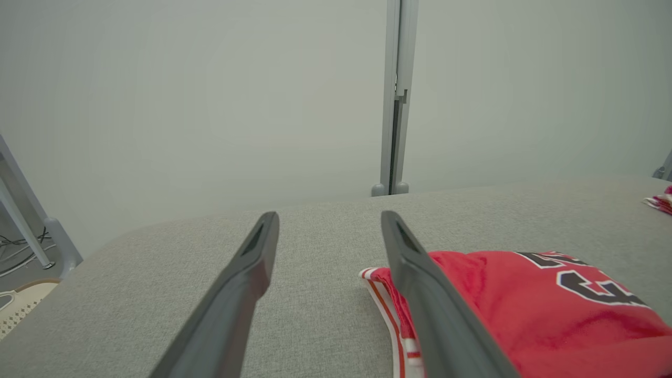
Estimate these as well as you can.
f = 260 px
the garment at column 525, row 310 depth value (centimeters): 18
the spot at pixel column 561, row 336 depth value (centimeters): 16
the spot at pixel column 346, row 160 depth value (centimeters): 75
the spot at pixel column 394, row 190 depth value (centimeters): 82
